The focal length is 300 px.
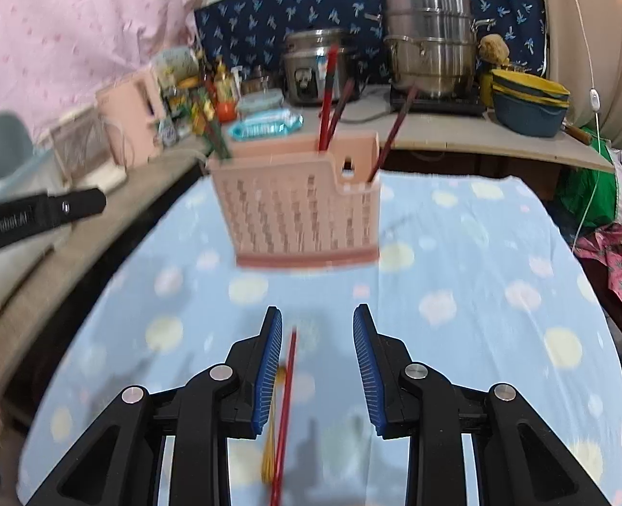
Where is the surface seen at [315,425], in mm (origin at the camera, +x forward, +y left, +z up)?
(226, -3, -148)

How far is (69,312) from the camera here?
0.376 meters

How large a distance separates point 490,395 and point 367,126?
0.729 meters

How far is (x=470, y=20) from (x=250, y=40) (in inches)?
35.22

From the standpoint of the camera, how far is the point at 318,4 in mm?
844

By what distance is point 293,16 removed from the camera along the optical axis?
0.904 meters

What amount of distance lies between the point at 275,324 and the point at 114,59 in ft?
3.524

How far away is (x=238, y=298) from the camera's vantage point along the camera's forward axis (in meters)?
0.345

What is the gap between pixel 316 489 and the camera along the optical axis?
18.1 cm

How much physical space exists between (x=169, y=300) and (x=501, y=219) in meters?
0.492

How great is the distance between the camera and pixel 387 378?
0.257ft

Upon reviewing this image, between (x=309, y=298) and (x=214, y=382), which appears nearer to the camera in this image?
(x=214, y=382)

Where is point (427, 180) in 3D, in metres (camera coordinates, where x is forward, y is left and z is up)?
(0.497, -0.209, 0.129)

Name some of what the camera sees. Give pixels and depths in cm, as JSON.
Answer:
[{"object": "loose red chopstick", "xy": [284, 419], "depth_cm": 23.2}]

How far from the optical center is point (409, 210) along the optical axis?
0.435 m

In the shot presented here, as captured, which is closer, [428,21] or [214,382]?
[214,382]

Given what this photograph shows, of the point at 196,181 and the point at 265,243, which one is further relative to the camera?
the point at 196,181

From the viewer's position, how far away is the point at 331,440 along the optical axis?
21.3 centimetres
